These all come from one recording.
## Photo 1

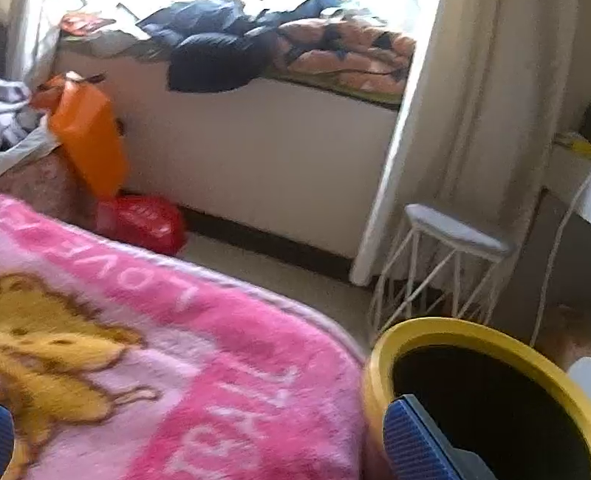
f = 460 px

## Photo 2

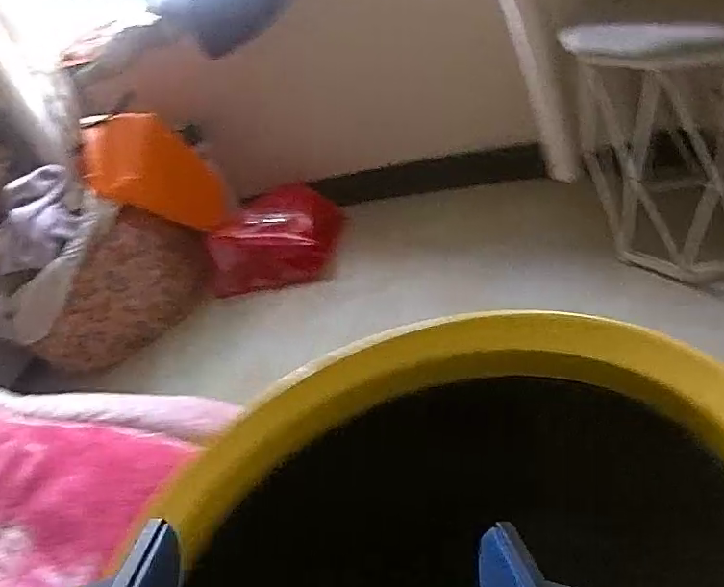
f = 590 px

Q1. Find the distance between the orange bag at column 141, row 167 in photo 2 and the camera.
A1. 55.1 inches.

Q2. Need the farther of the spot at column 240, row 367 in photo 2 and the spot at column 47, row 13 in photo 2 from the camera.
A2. The spot at column 47, row 13 in photo 2.

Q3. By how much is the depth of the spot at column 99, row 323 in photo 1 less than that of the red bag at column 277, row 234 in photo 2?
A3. 43.1 inches.

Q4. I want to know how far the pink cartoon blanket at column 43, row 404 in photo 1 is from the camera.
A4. 9.6 inches.

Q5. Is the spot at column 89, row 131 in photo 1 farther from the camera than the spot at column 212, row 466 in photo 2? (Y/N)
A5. Y.

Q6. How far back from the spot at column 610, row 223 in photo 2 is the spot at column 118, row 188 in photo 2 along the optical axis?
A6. 8.8 inches.

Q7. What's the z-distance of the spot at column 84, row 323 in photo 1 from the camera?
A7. 13.5 inches.

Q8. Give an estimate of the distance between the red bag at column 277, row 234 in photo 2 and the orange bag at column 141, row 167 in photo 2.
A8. 15.4 inches.

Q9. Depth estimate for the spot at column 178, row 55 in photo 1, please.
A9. 58.6 inches.

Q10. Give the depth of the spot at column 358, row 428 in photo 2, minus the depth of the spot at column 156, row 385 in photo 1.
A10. -1.6 inches.

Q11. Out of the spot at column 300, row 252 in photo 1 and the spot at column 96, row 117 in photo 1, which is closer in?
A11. The spot at column 96, row 117 in photo 1.

